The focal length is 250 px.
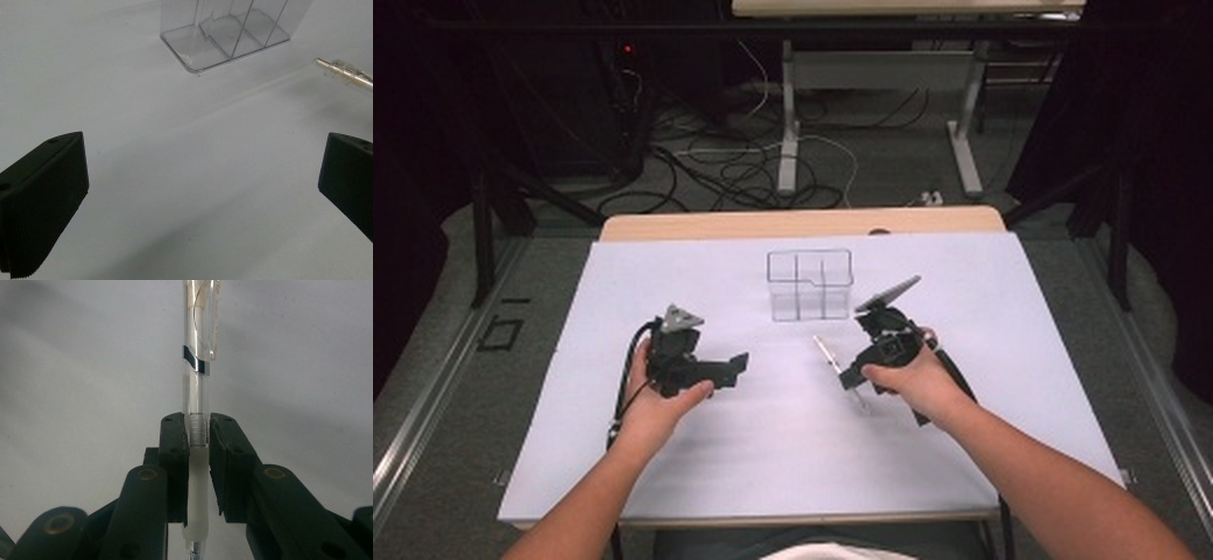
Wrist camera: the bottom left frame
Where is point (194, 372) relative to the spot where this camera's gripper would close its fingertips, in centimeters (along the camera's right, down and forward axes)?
(-0.1, -2.3, -2.2)

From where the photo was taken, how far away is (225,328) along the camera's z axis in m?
0.14

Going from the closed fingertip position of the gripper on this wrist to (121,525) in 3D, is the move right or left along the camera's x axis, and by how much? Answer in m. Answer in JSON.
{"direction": "left", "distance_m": 0.017}

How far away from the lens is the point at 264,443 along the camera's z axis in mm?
133

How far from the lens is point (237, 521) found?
80mm

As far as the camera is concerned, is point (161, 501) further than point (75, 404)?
No

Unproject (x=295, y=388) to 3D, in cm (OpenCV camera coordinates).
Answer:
(5.4, -1.5, 12.8)

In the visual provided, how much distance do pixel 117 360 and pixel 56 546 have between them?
0.14 m

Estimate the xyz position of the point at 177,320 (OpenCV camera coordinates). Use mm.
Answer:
(-5, -61, 154)

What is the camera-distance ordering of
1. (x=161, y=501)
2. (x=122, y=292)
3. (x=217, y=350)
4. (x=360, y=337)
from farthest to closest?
(x=122, y=292), (x=217, y=350), (x=360, y=337), (x=161, y=501)

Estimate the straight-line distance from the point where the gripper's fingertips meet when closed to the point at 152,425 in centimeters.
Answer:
5.2

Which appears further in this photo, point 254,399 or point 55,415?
point 55,415

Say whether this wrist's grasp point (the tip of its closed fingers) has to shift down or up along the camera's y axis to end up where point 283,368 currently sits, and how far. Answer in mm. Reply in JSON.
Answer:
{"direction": "up", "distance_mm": 33}

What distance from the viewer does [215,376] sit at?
5.65 inches

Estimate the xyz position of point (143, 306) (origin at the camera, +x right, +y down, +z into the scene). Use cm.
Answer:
(-2.9, -7.4, 16.4)

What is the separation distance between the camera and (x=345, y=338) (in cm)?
12.0

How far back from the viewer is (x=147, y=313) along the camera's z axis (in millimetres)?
162

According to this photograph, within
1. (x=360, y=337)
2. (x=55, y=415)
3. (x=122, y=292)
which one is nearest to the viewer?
(x=360, y=337)

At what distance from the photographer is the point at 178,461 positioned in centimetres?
7.6

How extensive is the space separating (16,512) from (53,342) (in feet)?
0.48

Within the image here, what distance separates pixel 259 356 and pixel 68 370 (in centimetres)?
13.9

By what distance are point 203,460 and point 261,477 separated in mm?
27

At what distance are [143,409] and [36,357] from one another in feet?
0.37

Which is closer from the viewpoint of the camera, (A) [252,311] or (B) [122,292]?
(A) [252,311]

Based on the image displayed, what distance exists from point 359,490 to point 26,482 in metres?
0.23

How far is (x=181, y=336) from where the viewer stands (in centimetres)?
15.3

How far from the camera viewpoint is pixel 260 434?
13.3 cm
